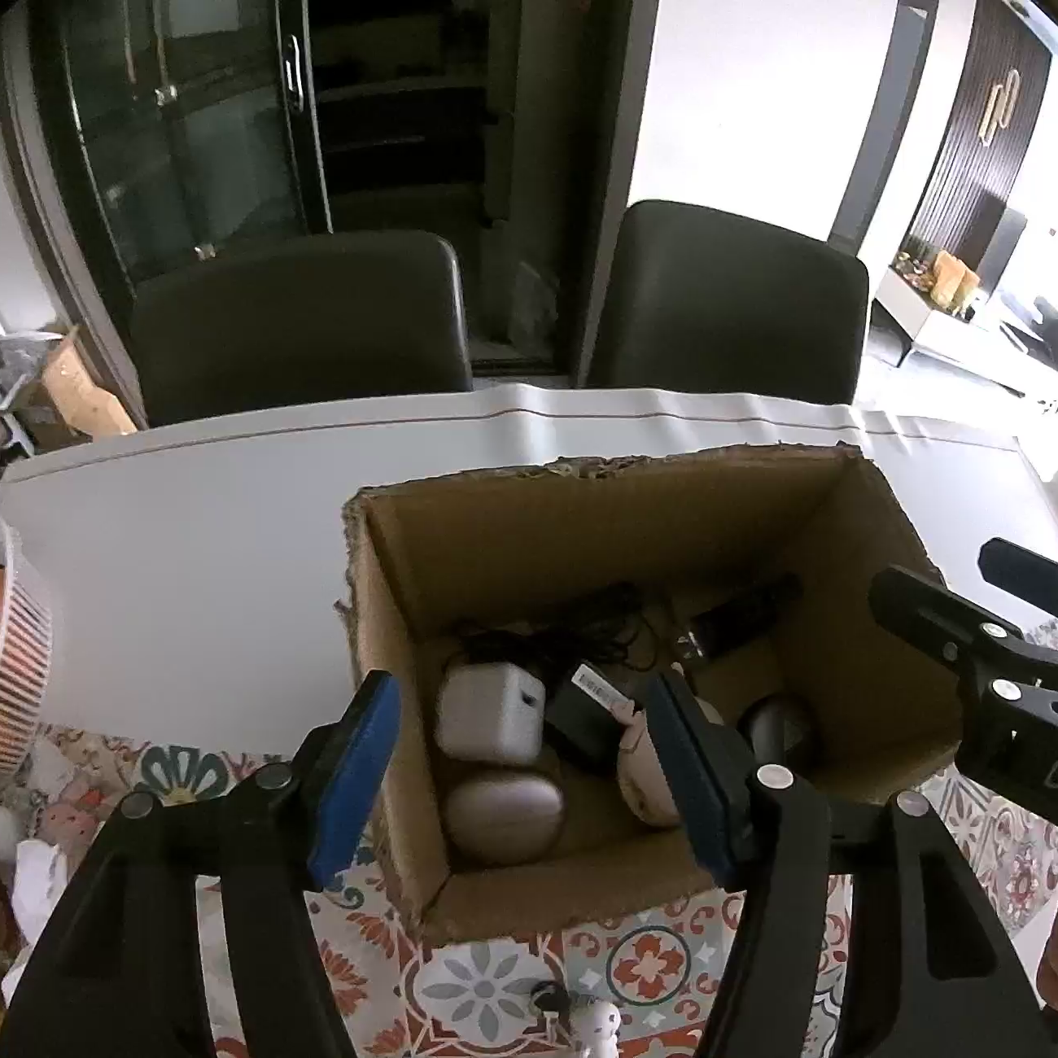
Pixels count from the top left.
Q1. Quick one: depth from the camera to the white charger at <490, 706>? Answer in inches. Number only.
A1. 9.1

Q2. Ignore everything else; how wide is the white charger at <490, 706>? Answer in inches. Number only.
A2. 2.0

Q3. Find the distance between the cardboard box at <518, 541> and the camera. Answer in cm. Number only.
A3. 20.9

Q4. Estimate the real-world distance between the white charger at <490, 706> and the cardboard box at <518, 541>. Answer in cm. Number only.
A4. 8.2

